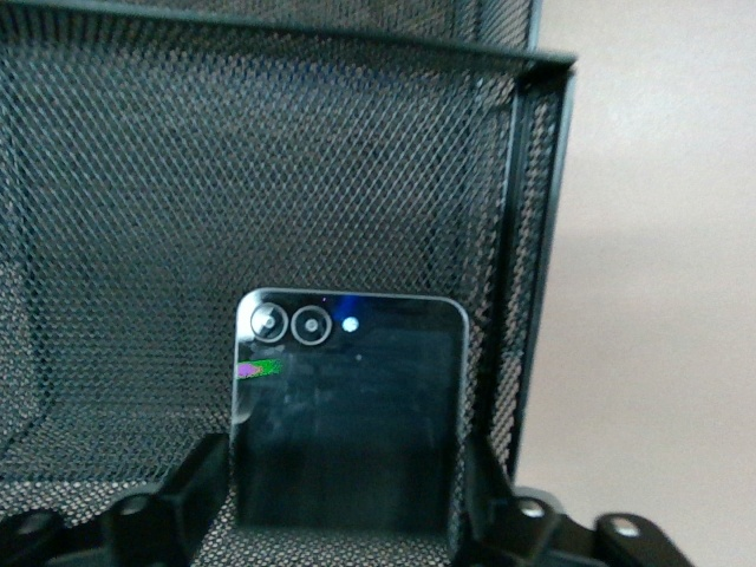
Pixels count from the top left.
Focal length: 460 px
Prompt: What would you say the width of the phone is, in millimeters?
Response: 70

